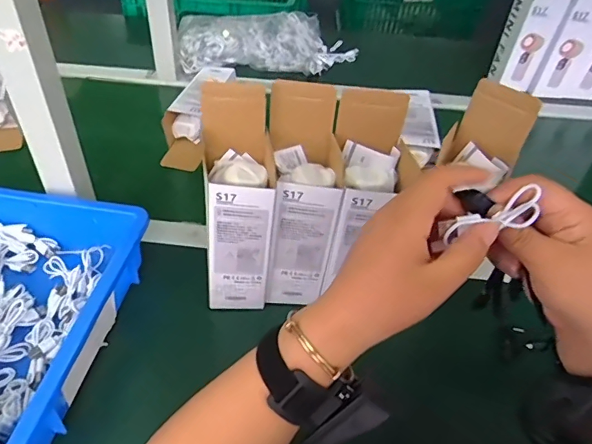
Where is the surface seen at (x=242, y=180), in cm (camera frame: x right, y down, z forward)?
(-5.1, -3.9, 42.6)

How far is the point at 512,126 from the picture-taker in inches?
17.32

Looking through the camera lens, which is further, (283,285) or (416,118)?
(416,118)

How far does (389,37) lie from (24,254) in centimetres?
169.6

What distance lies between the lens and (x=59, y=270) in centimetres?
53.1

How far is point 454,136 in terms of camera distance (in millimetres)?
493

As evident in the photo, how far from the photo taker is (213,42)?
962 mm

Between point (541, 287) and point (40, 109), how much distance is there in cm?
48.4

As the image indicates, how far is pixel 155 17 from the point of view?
0.845 meters

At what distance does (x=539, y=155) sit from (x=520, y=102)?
0.730 m

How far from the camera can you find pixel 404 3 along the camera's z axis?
5.452 ft

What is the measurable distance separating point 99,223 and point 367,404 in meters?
0.373

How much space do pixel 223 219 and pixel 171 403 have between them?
260mm

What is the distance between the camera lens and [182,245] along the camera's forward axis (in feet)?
1.929

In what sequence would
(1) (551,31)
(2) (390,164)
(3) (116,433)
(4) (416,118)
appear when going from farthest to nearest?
(1) (551,31), (4) (416,118), (3) (116,433), (2) (390,164)

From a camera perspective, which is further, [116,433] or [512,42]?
[512,42]

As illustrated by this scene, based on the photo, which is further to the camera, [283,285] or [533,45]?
[533,45]

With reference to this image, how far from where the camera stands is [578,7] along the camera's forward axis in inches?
33.13

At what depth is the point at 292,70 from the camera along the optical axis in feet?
3.177

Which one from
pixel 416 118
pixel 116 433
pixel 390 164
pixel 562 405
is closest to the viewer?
pixel 562 405

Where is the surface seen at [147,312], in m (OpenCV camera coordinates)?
(-0.176, 0.108, 0.529)

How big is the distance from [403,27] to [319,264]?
161.3cm

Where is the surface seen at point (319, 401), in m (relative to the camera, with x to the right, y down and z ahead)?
(0.015, 0.118, 0.303)
